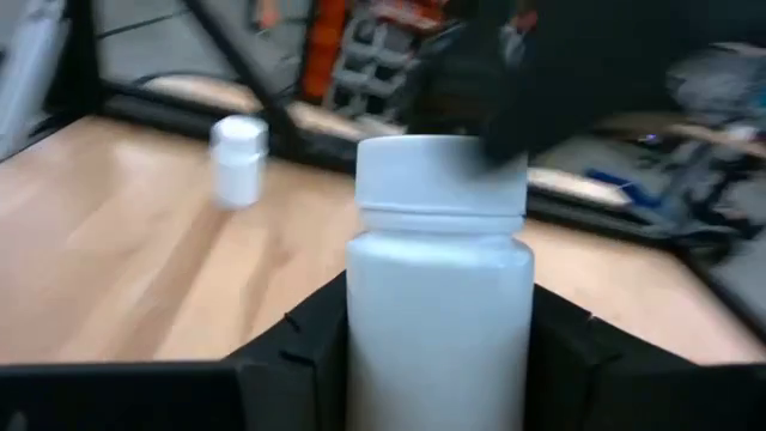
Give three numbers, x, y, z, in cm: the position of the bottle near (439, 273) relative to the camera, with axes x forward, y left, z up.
(7.0, -1.0, -1.0)
